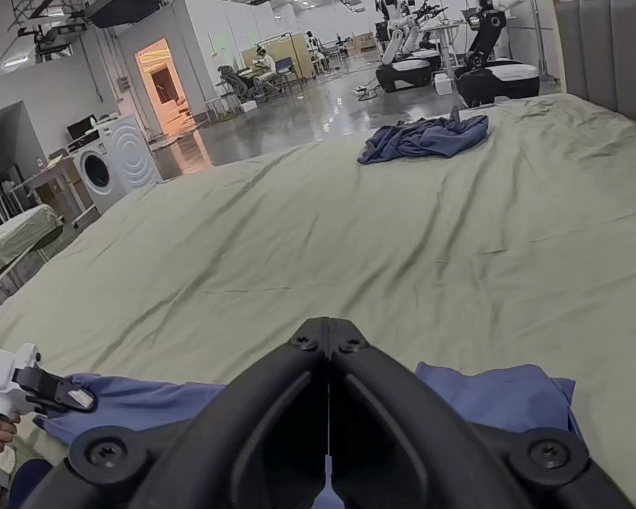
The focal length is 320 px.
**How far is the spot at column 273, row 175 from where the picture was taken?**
Approximately 0.952 metres

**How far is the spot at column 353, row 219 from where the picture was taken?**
Approximately 0.613 metres

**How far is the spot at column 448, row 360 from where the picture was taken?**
Approximately 0.324 metres

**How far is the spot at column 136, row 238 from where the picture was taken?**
Approximately 0.864 metres

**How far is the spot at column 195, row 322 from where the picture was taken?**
Approximately 0.492 metres

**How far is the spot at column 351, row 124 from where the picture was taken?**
Approximately 3.108 metres

